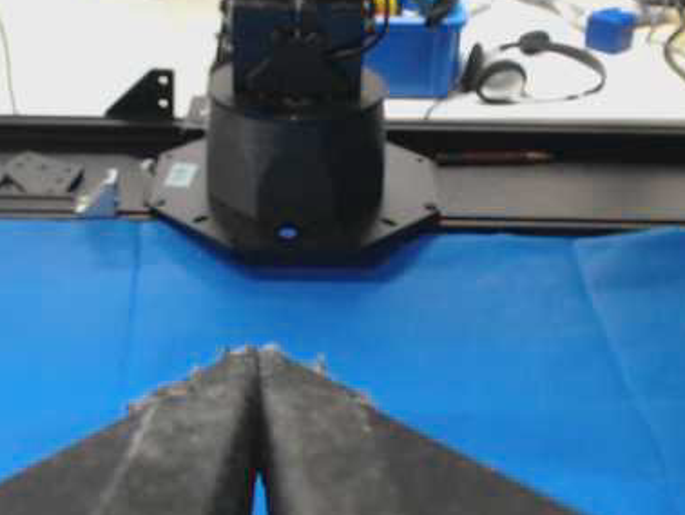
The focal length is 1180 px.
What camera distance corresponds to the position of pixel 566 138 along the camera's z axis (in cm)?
66.3

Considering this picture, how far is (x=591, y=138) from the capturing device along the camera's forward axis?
2.176 feet

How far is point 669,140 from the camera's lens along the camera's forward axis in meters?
0.665

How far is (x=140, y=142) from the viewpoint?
0.672 meters
